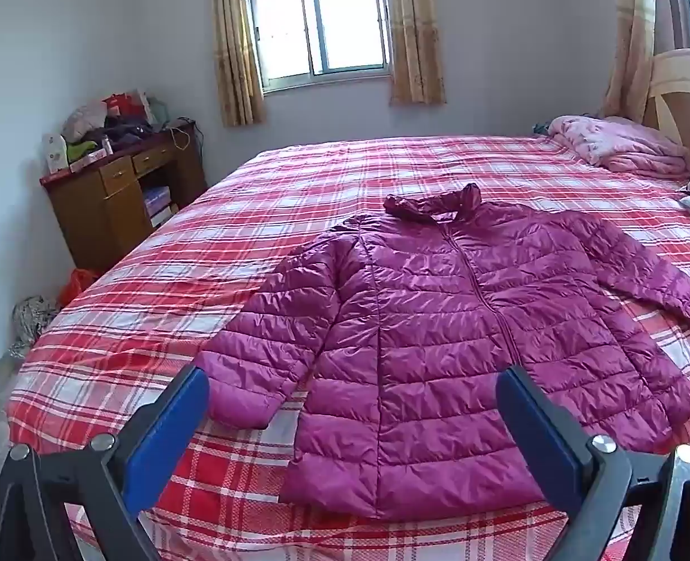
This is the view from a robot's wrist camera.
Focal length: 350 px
From the look of it, pixel (486, 0) is 1.62 metres from the camera.
Of pixel (394, 353) and pixel (198, 333), the camera is farther from pixel (198, 333).
The camera is separated from pixel (473, 113) by 2.07 metres.
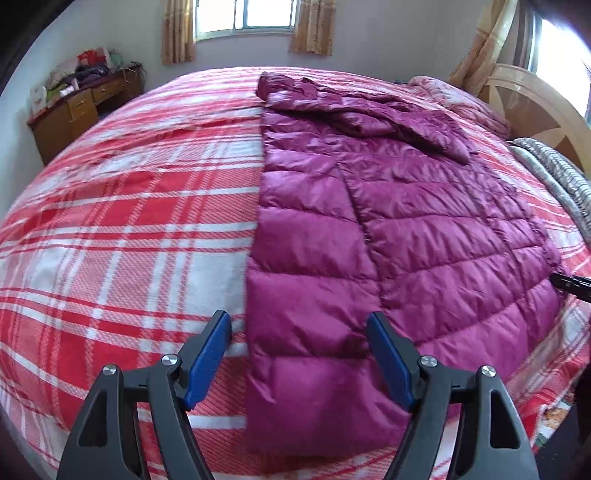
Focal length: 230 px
From the look of it, pixel (466, 278) is 0.12 metres from the camera.
Of pixel (481, 199) and pixel (257, 346), the camera is farther from pixel (481, 199).
The camera is separated from pixel (251, 94) by 0.42 metres.
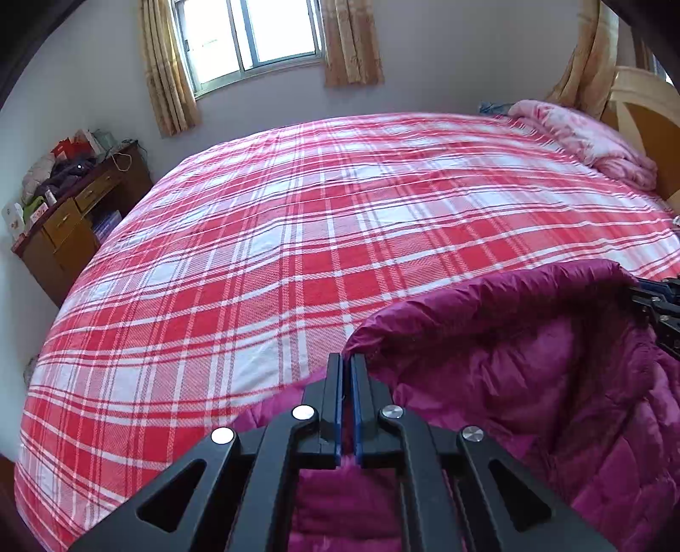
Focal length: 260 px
From the look of it, pixel (168, 207) is 0.47 metres from the camera.
Of pixel (455, 232) and pixel (288, 219), the camera is farther from pixel (288, 219).
The camera is separated from pixel (391, 88) by 1.33 metres.
